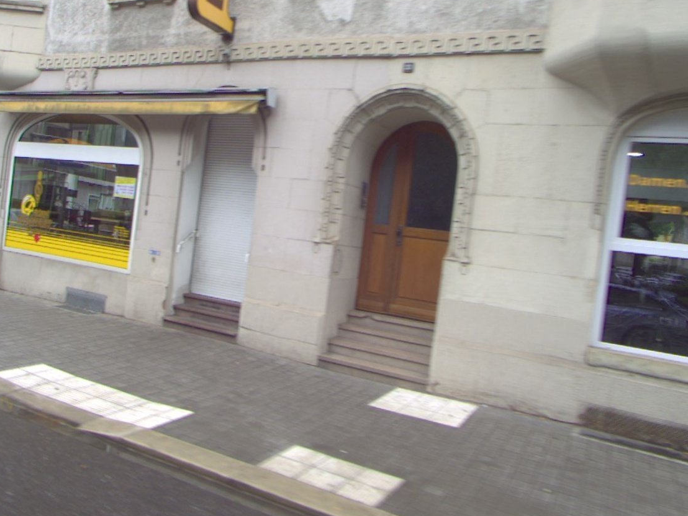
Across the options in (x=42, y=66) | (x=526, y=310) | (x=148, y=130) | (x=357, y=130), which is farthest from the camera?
(x=42, y=66)

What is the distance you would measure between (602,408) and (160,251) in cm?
582

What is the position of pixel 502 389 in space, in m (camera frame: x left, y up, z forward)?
(-1.63, -1.31, 6.58)

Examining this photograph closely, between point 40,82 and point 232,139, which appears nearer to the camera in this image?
point 232,139

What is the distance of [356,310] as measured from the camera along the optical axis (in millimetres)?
8276

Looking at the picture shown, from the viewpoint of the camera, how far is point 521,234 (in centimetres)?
661

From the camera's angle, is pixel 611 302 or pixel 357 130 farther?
pixel 357 130

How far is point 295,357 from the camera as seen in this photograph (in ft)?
24.7

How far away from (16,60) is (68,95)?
1.63 metres

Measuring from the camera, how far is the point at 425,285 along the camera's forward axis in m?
7.96

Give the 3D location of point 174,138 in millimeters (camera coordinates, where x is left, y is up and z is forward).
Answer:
(2430, 1648, 8528)

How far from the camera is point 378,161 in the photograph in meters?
8.23

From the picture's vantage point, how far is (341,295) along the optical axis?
7.81 metres

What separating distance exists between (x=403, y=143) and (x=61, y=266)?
5.66m

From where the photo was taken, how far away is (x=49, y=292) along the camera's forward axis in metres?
9.50

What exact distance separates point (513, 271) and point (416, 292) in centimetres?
165

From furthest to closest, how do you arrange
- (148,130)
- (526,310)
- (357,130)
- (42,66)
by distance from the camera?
(42,66) > (148,130) > (357,130) > (526,310)

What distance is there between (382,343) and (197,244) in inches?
127

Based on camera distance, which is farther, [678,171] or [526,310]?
[678,171]

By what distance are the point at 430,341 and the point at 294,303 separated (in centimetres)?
171

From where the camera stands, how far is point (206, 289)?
8.94m

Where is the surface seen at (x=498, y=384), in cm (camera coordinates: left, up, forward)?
(-159, -127, 660)

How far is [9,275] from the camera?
9934 millimetres
